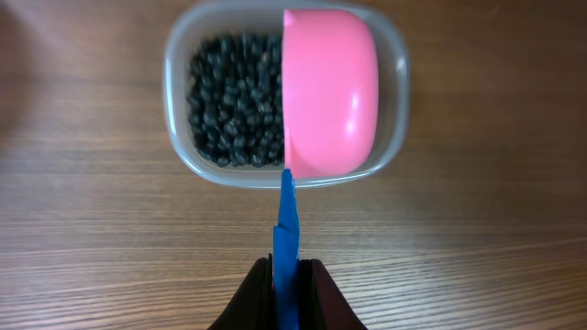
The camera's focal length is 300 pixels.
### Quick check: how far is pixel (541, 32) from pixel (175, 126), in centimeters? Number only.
37.9

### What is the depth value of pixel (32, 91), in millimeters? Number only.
224

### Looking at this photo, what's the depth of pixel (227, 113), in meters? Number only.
0.204

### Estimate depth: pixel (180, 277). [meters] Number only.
0.268

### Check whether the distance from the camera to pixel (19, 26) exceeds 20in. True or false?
false

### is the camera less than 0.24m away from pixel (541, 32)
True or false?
false

